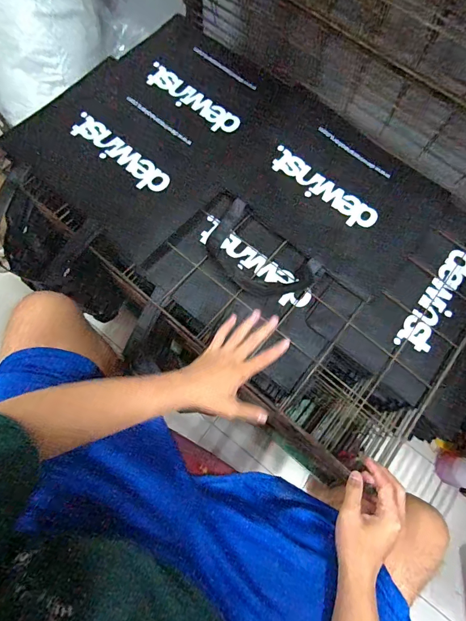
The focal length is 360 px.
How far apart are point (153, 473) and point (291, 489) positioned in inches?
8.62

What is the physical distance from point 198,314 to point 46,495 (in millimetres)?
408

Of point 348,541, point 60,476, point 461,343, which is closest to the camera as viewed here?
point 60,476

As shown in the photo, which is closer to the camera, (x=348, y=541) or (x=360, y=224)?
(x=348, y=541)

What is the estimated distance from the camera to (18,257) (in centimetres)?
83.3

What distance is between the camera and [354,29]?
720 mm

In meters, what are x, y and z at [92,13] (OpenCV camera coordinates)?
(-0.423, -0.894, 1.054)

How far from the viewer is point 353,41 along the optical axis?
73.3 cm

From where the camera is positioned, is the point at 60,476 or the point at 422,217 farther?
the point at 422,217

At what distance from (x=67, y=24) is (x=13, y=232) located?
0.666 m

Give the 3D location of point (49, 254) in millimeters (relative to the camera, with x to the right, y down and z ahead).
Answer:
(-412, -127, 796)

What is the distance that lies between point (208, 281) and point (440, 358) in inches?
18.91

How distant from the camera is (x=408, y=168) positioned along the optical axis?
2.652 feet

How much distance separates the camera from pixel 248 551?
470 millimetres

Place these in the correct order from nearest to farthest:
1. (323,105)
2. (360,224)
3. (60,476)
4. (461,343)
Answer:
(60,476) < (461,343) < (360,224) < (323,105)

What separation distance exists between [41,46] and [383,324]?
1178 mm

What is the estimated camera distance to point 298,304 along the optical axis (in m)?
0.716

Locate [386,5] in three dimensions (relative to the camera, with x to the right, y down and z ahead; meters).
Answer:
(0.289, -0.571, 0.660)

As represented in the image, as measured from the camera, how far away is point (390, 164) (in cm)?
81.5

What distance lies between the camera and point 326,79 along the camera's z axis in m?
0.815

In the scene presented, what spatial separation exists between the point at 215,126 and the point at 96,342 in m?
0.578

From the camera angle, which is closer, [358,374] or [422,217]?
[358,374]

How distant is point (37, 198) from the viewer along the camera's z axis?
0.787 metres
